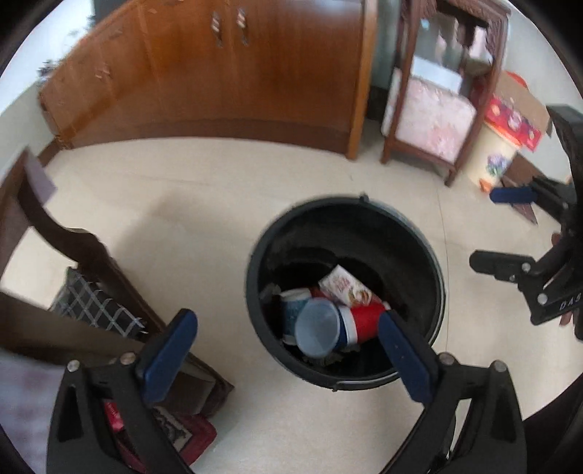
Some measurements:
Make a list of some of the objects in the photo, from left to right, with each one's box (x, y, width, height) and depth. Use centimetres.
- black trash bin: [246, 195, 200, 195]; 33.8 cm
- blue paper cup: [280, 288, 32, 57]; 37.1 cm
- white snack wrapper: [319, 265, 71, 44]; 40.1 cm
- blue paper cup: [334, 306, 23, 44]; 29.7 cm
- red paper cup: [340, 303, 47, 43]; 30.6 cm

